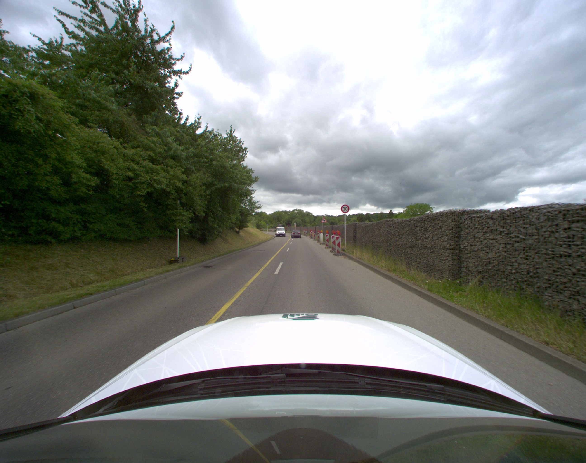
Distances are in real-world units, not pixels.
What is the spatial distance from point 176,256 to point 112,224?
2821 millimetres

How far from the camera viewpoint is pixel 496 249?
458 centimetres

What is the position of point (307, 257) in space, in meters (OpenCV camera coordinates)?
(0.58, 1.58, 12.72)

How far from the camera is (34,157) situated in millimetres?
4990

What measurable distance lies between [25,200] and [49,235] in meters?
1.26

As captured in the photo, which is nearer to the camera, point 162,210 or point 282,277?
point 282,277

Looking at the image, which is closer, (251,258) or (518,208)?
(518,208)

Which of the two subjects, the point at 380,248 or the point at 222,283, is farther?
the point at 380,248

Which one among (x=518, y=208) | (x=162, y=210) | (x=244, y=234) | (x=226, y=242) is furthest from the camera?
(x=244, y=234)

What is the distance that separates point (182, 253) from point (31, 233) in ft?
20.5

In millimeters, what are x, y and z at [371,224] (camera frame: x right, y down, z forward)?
(4029, -304, 11907)

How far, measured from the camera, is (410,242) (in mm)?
7625

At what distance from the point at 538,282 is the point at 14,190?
457 inches

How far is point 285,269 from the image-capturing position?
8.87 meters

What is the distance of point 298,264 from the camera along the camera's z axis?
10199 millimetres

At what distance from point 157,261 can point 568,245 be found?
1205 centimetres

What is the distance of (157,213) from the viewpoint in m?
10.9

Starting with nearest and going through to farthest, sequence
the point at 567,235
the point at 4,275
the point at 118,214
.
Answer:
the point at 567,235
the point at 4,275
the point at 118,214

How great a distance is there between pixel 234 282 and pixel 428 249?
5.96m

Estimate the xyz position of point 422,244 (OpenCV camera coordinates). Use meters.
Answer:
(3.99, 0.43, 6.97)

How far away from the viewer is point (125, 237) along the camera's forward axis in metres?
8.92

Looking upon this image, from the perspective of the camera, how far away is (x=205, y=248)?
50.3ft

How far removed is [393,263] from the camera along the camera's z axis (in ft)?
26.7
